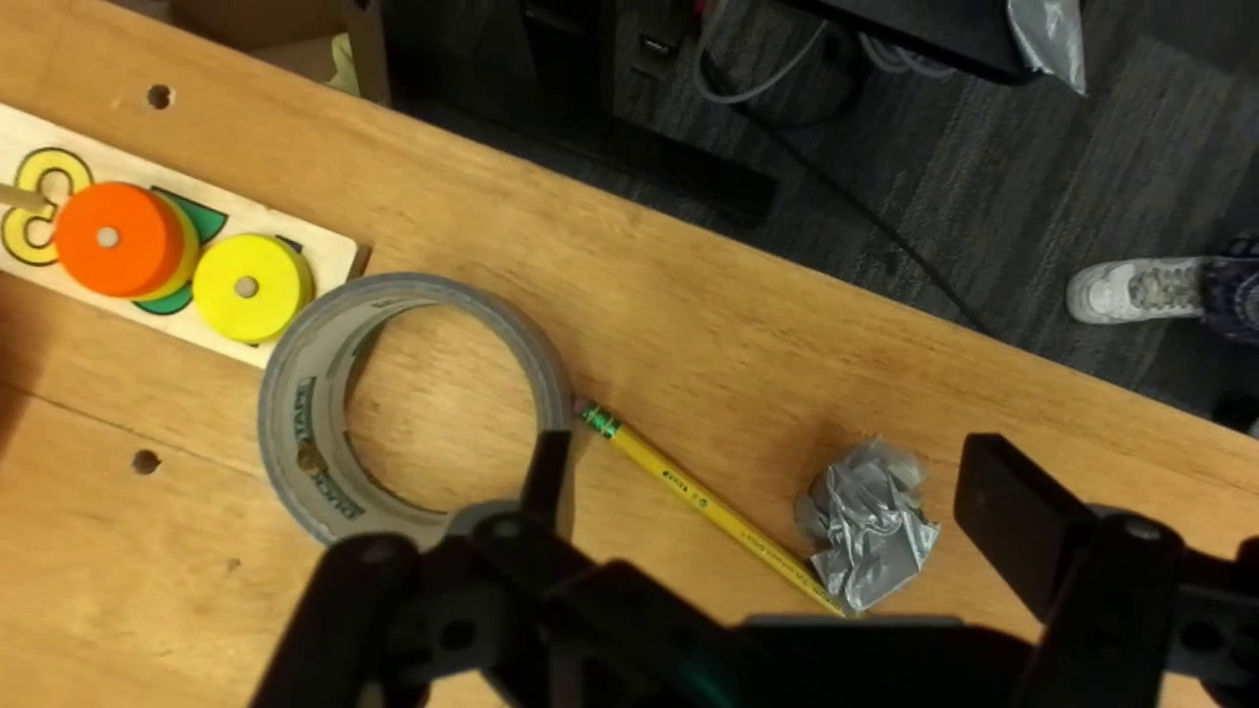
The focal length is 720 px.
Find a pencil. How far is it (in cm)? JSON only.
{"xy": [614, 431], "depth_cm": 25.8}
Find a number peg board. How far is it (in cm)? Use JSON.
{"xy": [54, 160], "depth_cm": 24.7}
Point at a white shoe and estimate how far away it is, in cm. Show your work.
Location: (1143, 288)
Endpoints: (1136, 258), (1141, 319)
Size in pixels = sqrt((1141 - 1136)^2 + (319 - 258)^2) = 61 px
True size: about 9.5 cm
Depth = focal length * true size / size in pixels = 720 * 9.5 / 61 = 112.1 cm
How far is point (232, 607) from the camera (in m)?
0.266
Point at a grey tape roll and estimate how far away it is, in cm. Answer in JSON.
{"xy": [338, 502], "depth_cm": 22.9}
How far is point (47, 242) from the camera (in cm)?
24.9
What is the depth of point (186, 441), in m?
0.264
